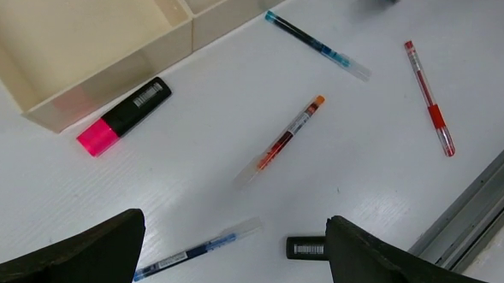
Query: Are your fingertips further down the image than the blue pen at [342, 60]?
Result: yes
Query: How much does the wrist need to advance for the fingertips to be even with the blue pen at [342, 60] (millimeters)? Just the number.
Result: 278
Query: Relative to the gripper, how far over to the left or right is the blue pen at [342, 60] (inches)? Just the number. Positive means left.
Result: -5
